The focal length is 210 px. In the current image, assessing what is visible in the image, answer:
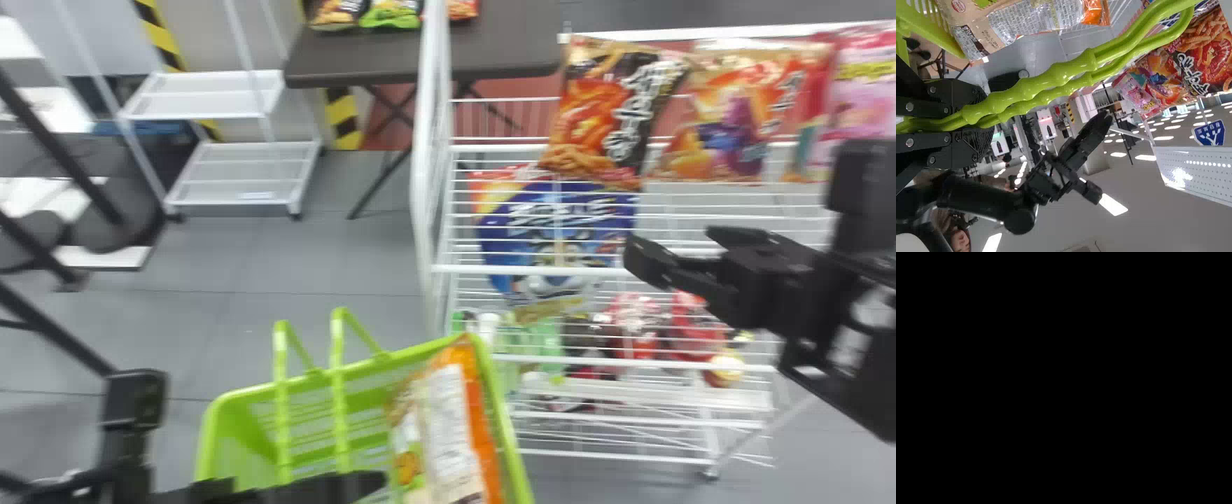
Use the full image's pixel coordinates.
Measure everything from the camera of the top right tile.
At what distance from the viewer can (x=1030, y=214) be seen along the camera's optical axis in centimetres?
43.9

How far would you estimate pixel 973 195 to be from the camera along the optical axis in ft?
1.456

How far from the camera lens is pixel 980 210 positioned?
43.7 cm

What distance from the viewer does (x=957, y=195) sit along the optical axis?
44.0cm

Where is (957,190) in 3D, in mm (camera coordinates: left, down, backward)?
(231, 145, -444)

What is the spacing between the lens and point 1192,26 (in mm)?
496

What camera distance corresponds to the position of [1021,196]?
448 millimetres

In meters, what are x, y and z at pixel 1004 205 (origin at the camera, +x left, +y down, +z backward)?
(0.127, 0.173, -0.437)

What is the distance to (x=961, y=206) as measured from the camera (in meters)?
0.438

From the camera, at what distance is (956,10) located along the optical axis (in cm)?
24.9
